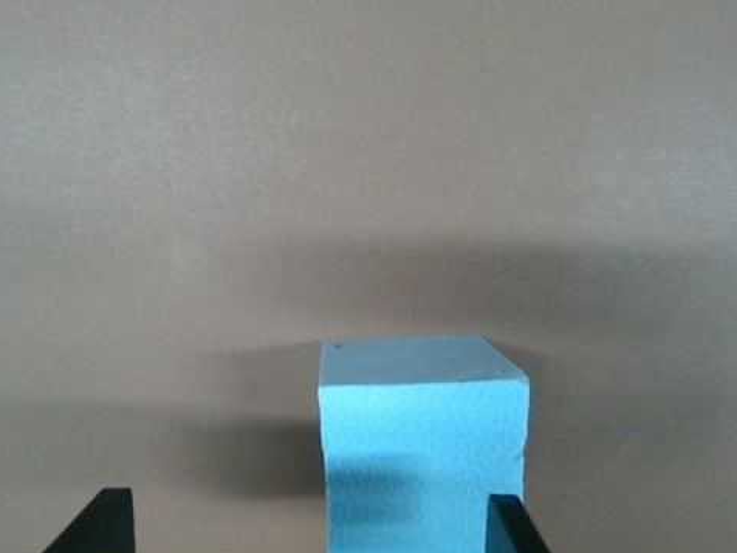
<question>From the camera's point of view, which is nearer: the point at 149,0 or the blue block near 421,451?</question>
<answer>The blue block near 421,451</answer>
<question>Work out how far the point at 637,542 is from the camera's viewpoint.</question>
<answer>Approximately 238 mm</answer>
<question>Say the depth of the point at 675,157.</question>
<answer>Approximately 224 mm</answer>
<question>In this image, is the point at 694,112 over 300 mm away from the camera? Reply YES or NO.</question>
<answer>NO</answer>
